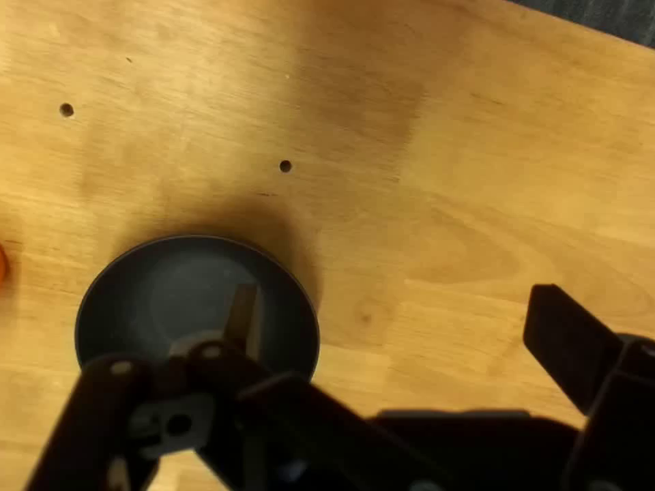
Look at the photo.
distant one of point (153, 403), the bowl near (156, 294): the bowl near (156, 294)
point (419, 339) z distance from camera: 45cm
farther one between point (150, 131) and point (398, 438): point (150, 131)
viewer distance to point (396, 120): 38cm
